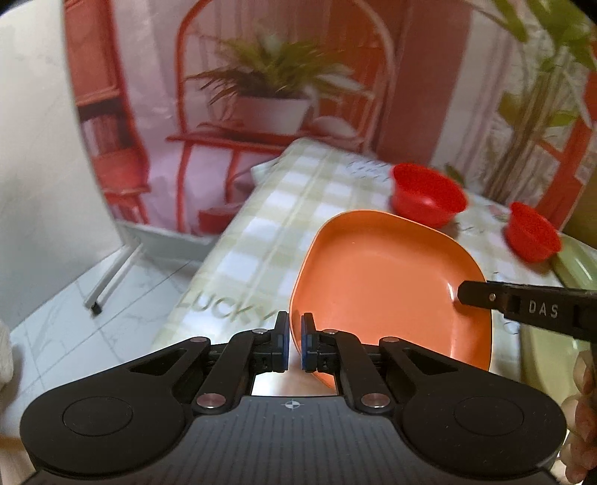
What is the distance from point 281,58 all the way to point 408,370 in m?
0.520

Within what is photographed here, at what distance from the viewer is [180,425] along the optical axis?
0.048 meters

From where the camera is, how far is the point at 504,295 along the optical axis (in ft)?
0.453

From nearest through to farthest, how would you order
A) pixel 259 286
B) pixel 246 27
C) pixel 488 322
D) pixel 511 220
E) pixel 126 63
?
1. pixel 488 322
2. pixel 259 286
3. pixel 511 220
4. pixel 246 27
5. pixel 126 63

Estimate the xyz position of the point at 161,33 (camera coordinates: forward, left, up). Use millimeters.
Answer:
(382, 266, 429)

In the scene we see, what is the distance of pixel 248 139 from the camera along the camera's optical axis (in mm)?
583

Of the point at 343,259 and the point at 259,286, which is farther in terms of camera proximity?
the point at 259,286

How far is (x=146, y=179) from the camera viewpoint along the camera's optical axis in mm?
661

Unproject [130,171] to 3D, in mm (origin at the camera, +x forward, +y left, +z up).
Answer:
(647, 448, 212)

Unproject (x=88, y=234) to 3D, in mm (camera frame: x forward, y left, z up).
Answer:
(811, 743, 57)

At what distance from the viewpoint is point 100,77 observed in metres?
0.444

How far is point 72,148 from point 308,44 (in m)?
0.748

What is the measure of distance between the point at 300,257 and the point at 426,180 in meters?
0.241

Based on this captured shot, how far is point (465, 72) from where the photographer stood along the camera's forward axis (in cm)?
34.6

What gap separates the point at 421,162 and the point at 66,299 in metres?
1.203

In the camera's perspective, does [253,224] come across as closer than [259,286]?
No

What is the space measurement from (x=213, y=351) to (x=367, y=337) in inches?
4.57

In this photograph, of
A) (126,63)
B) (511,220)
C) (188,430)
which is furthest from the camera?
(126,63)

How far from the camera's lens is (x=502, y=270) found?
12.63 inches

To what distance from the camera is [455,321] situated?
0.179 m

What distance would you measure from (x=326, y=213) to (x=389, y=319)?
20.7cm

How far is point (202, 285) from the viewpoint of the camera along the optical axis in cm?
27.1
